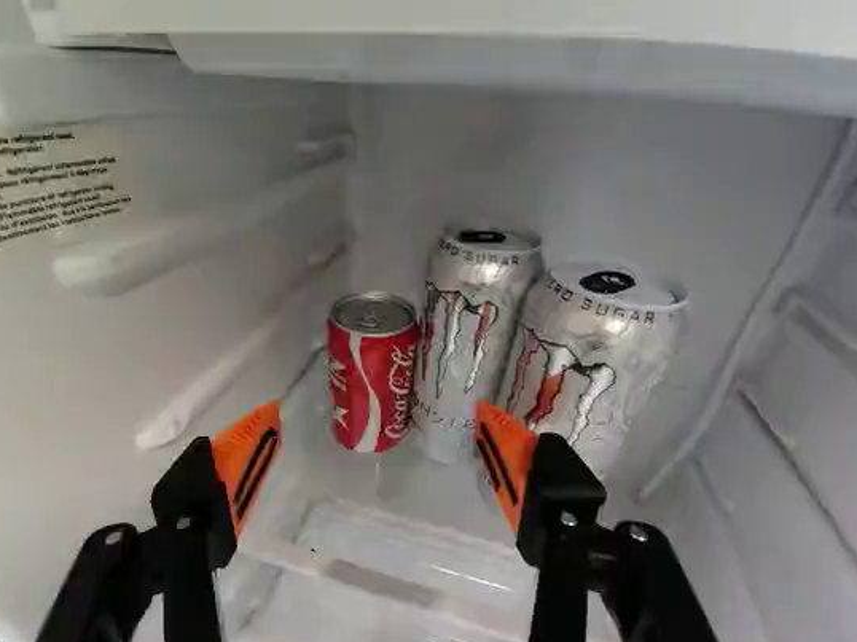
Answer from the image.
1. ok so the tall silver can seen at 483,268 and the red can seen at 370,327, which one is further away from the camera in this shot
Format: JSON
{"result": "red can"}
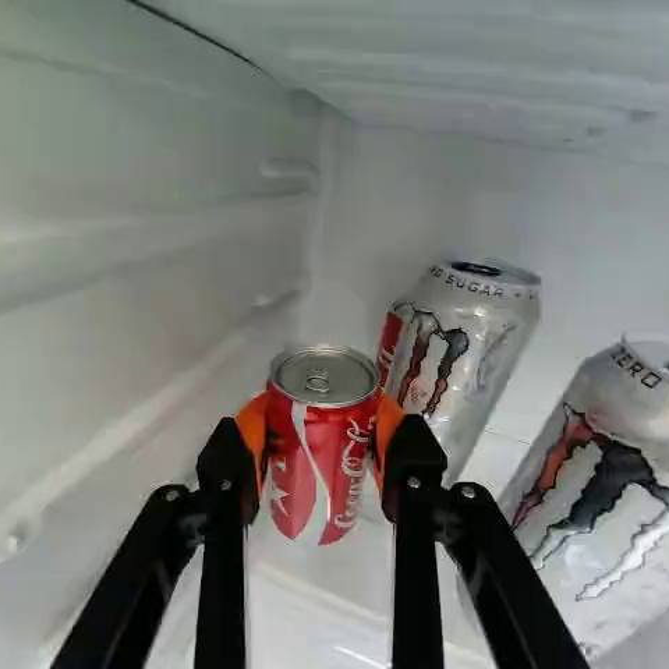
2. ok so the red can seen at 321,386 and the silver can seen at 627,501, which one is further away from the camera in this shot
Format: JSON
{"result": "red can"}
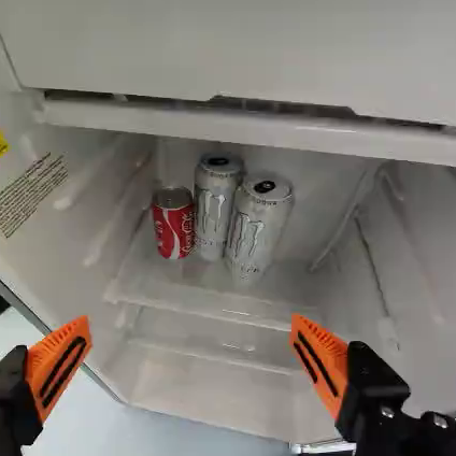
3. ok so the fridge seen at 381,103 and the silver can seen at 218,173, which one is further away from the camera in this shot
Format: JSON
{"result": "silver can"}
